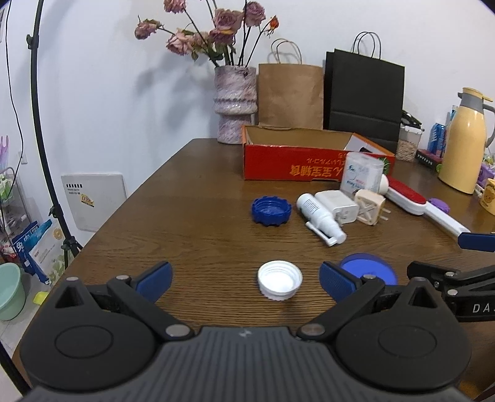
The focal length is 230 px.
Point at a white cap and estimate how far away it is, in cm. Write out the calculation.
Pixel: (279, 278)
Endpoints: (257, 280), (302, 280)
Span in the image = 302 − 257 = 45 px
Real span ≈ 4.1 cm
Depth = focal length × real span ÷ span in the image = 230 × 4.1 ÷ 45 = 21.0 cm
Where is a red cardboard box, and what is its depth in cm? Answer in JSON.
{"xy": [275, 154], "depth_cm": 41.0}
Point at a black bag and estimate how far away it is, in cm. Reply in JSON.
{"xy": [363, 94], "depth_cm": 57.3}
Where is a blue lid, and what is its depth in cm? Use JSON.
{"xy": [269, 211], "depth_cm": 31.5}
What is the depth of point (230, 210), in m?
0.34
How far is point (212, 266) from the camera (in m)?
0.24
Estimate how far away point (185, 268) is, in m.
0.23
